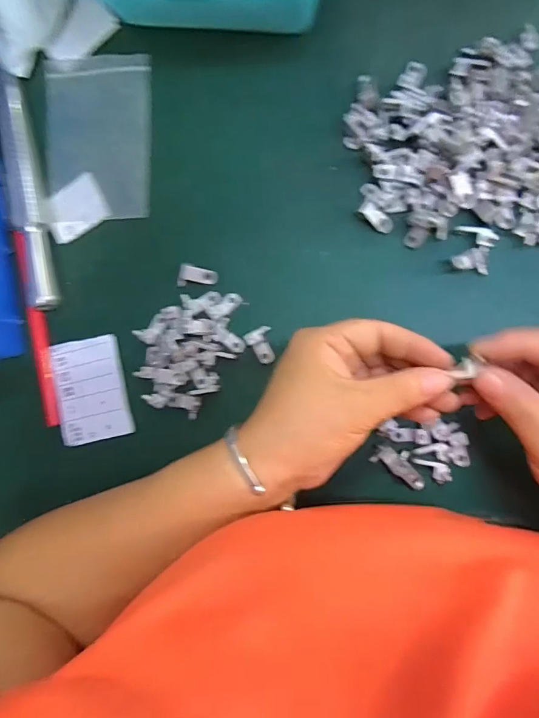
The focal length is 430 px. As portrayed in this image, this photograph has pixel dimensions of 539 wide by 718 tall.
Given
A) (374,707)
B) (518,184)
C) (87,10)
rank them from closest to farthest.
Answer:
(374,707) → (518,184) → (87,10)

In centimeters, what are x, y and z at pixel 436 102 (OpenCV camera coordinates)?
(11.0, -16.9, 28.6)

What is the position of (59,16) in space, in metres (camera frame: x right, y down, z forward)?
(-0.152, -0.249, 0.315)

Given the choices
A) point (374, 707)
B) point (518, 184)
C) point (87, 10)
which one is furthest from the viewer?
point (87, 10)

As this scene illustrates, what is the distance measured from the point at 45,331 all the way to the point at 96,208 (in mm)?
102

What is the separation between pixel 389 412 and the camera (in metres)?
0.224

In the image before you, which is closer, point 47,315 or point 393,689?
point 393,689

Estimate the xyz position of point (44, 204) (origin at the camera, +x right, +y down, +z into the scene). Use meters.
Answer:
(-0.169, -0.116, 0.325)

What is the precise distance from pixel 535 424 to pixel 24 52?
41.7 centimetres

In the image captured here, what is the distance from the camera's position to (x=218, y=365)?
12.26 inches

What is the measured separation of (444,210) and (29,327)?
30.8 cm

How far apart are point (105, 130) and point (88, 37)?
71mm

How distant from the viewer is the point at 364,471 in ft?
0.974

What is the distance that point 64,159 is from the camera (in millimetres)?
330

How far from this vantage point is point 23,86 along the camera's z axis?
328 mm

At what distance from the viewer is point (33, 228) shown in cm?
32.1

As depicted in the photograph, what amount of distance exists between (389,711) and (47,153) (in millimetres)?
392

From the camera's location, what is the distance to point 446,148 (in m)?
0.281

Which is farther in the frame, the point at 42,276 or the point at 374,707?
the point at 42,276

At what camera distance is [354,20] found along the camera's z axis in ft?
0.993

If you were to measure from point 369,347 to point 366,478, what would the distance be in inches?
4.27

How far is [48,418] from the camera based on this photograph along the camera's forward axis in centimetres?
32.8
